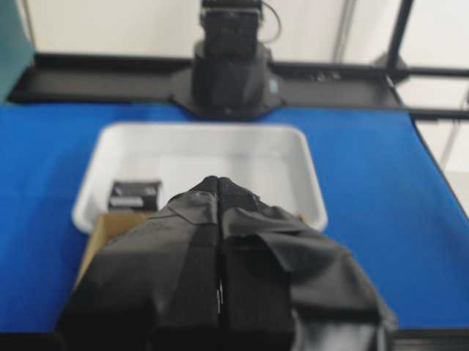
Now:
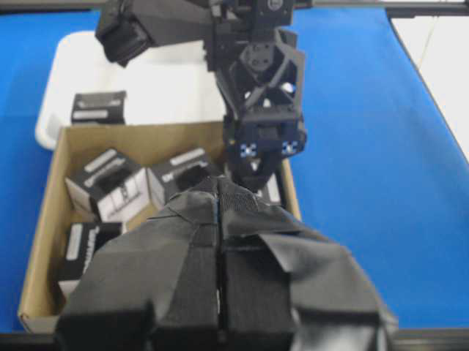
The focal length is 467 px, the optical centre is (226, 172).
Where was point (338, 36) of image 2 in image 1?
[363, 136]
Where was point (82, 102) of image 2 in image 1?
[118, 188]
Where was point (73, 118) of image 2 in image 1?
[110, 204]
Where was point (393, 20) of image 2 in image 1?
[415, 123]
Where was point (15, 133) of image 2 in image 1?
[52, 215]
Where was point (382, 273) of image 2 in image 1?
out of view
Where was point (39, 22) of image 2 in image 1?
[83, 112]
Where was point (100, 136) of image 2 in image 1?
[134, 223]
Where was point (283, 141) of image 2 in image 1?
hidden
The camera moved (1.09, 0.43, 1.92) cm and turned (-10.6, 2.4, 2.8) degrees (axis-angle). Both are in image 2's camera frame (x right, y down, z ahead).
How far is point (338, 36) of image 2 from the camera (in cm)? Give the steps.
Match in image 1: (363, 136)
Lens distortion: small
With the camera's turn undone = (363, 136) rotated by (10.6, -2.4, -2.8) degrees = (342, 41)
Shift in y = 41 - 36 = 5 px, too small to triangulate
Depth ≈ 71.9 cm
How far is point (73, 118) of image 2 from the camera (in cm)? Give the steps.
Match in image 1: (110, 204)
Lens distortion: small
With the camera's turn undone = (110, 204) rotated by (10.6, -2.4, -2.8) degrees = (88, 123)
Shift in x = 88 - 73 = 15 px
Pixels from centre = 88 - 226 = -138 px
Depth = (focal length · move right - pixels from centre · move ahead) / shift = (467 · 1.09 - (-138) · 1.92) / 15 = (509.03 - (-264.96)) / 15 = 773.99 / 15 = 51.6 cm
